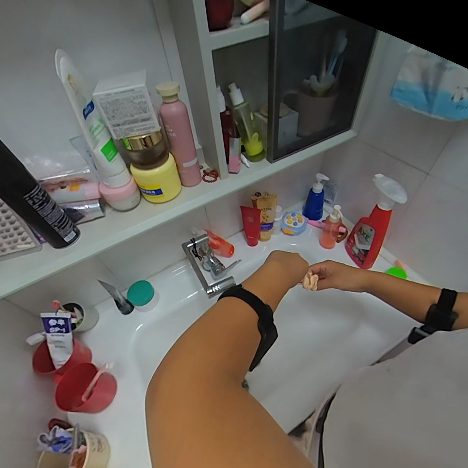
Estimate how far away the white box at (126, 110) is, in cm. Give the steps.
Edges: (116, 75), (133, 137)
Physical size ≈ 9.8 cm
Size in the image = √((133 - 116)² + (137 - 75)²) = 64 px
Focal length ≈ 250 px
Depth = focal length · physical size / size in the image = 250 · 9.8 / 64 = 38.3 cm
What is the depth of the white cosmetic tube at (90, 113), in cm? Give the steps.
Edges: (55, 52), (122, 186)
Physical size ≈ 23.1 cm
Size in the image = √((122 - 55)² + (186 - 52)²) = 150 px
Depth = focal length · physical size / size in the image = 250 · 23.1 / 150 = 38.5 cm
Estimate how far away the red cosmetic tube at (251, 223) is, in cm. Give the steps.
Edges: (249, 206), (254, 246)
Physical size ≈ 12.3 cm
Size in the image = √((254 - 249)² + (246 - 206)²) = 40 px
Depth = focal length · physical size / size in the image = 250 · 12.3 / 40 = 76.9 cm
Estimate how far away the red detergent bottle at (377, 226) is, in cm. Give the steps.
Edges: (395, 180), (357, 266)
Physical size ≈ 24.5 cm
Size in the image = √((395 - 357)² + (266 - 180)²) = 94 px
Depth = focal length · physical size / size in the image = 250 · 24.5 / 94 = 65.2 cm
